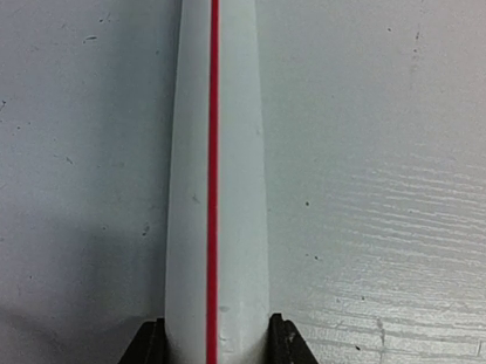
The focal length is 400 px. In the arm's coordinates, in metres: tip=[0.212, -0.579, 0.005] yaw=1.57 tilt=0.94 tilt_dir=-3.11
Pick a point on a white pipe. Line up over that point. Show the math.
White pipe: pixel (238, 342)
Spot straight below the gripper: (223, 334)
Gap right in the image ~ 0.004 m
Gap up in the image ~ -0.002 m
Image right, in the arm's axes = (cos(yaw), sin(yaw)) = (cos(1.57), sin(1.57)) = (0.001, 1.000)
Image up, in the arm's axes = (-sin(yaw), cos(yaw)) = (-1.000, 0.001)
Move = gap right * image right + gap up * image up = 0.004 * (0.001, 1.000) + (-0.002) * (-1.000, 0.001) = (0.002, 0.004) m
New position = tip + move = (0.212, -0.579) + (0.002, 0.004) = (0.214, -0.575) m
Length of the move = sqrt(0.002**2 + 0.004**2) = 0.004 m
Lined up already (within 0.02 m)? 0.004 < 0.02, so yes
